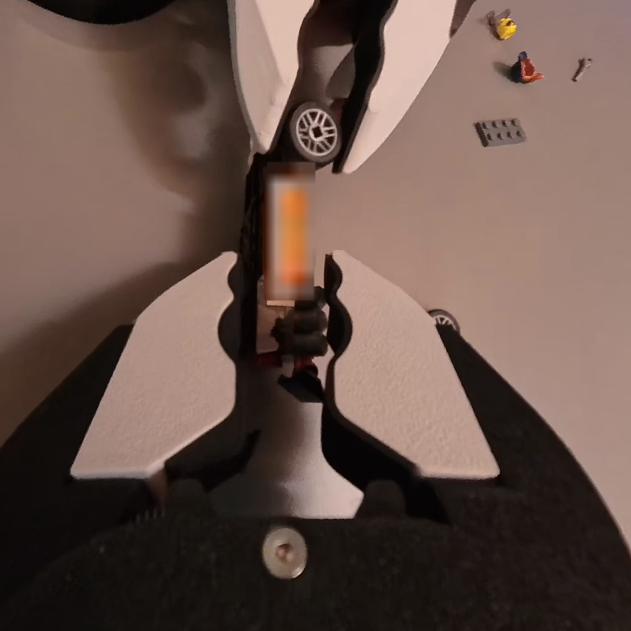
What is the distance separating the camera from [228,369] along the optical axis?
3.20 inches

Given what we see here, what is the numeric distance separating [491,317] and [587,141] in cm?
16.1

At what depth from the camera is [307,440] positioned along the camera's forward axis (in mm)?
162

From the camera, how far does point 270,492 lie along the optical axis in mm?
154

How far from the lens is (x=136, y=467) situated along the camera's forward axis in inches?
2.49

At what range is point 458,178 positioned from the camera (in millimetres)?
221

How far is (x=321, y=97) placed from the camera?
20.0cm

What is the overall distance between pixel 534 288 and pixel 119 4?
0.838ft

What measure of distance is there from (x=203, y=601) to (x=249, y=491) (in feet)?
0.36

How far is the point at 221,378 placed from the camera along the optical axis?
0.260 feet

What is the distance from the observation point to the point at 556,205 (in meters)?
0.24

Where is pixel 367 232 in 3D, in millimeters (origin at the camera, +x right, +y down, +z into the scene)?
(25, -43, 193)

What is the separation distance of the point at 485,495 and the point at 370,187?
16.4 centimetres

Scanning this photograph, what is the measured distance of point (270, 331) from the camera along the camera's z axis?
130 mm

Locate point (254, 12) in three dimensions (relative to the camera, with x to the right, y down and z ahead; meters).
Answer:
(-0.018, -0.086, 0.100)

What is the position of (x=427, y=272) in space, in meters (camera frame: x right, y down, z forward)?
(0.056, -0.023, 0.200)

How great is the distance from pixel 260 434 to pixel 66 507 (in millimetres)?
101
